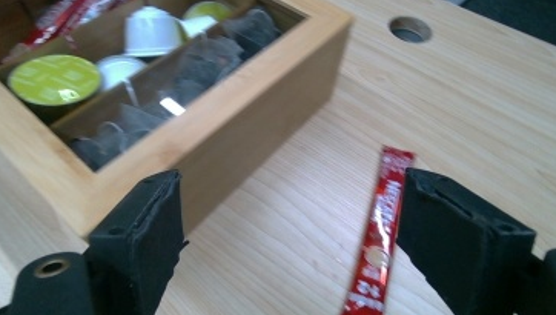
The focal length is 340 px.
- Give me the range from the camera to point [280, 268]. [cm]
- 22.9 centimetres
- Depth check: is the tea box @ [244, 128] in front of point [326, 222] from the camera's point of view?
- yep
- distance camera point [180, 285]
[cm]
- 21.7 centimetres
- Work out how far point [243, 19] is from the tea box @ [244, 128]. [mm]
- 97 millimetres
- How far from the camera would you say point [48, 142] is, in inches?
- 6.7 inches
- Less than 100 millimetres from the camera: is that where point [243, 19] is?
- nope
